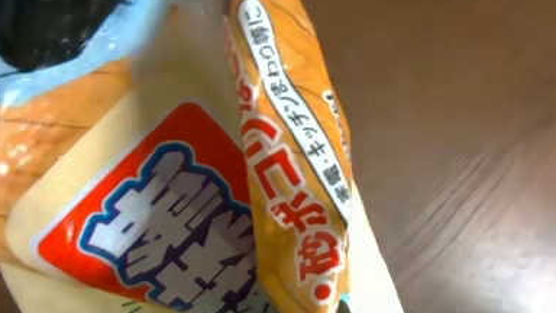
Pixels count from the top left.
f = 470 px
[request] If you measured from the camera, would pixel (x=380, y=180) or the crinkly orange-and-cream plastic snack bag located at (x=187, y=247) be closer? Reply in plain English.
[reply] In this photo, of pixel (x=380, y=180) and the crinkly orange-and-cream plastic snack bag located at (x=187, y=247), the one closer to the camera is the crinkly orange-and-cream plastic snack bag located at (x=187, y=247).
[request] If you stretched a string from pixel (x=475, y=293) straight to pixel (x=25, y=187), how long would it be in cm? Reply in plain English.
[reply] The direct distance between pixel (x=475, y=293) and pixel (x=25, y=187) works out to 27.7 cm.
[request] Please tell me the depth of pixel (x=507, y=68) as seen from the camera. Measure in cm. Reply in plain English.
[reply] The depth of pixel (x=507, y=68) is 35.6 cm.
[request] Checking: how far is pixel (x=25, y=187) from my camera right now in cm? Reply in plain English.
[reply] Measured from the camera, pixel (x=25, y=187) is 11.1 cm away.
